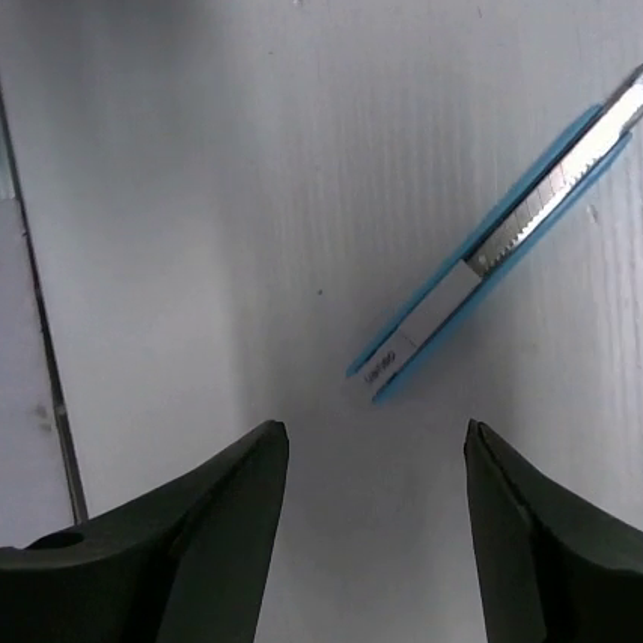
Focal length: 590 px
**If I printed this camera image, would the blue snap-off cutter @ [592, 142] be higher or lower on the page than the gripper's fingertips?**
Higher.

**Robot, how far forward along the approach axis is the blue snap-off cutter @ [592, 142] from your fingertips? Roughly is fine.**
About 4 inches.

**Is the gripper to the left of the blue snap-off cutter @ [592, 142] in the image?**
Yes.

